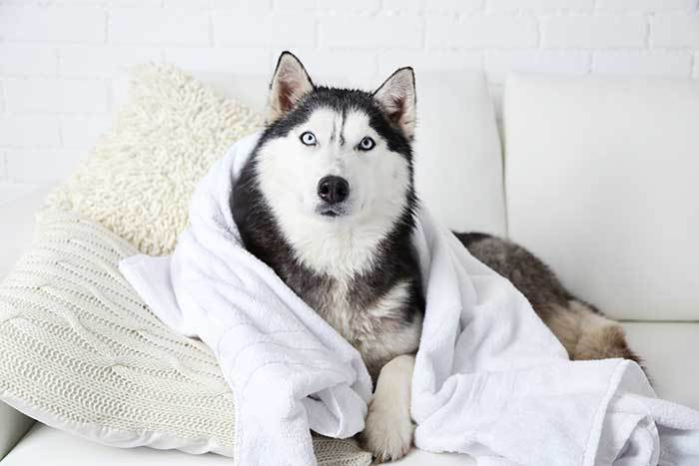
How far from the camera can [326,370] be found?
121 cm

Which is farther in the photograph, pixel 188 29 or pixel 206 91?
pixel 188 29

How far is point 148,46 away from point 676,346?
1.76m

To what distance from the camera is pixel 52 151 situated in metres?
2.45

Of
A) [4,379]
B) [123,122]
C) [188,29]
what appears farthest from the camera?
[188,29]

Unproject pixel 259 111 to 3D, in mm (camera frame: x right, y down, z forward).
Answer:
(-241, -325, 1978)

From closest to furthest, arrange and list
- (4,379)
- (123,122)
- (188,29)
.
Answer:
(4,379)
(123,122)
(188,29)

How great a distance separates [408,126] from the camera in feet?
4.76

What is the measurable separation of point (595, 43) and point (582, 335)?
1.08 meters

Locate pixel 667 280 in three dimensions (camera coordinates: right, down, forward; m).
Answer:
(0.83, 0.12, 1.92)

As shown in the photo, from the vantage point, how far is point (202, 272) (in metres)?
1.43

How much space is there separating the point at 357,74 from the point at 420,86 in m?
0.34

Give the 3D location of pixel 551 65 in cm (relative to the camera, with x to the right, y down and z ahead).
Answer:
(64, -53, 234)

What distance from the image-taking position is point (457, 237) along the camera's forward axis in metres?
1.83

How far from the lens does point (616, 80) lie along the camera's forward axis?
2.06 metres

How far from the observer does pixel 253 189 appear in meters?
1.43

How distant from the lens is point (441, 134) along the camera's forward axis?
79.2 inches

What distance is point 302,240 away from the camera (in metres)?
1.38

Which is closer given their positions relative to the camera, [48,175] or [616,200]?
[616,200]

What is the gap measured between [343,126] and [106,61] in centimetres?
134

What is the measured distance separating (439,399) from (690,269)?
99cm

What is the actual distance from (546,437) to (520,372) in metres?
0.17

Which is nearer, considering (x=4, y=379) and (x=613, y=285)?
(x=4, y=379)
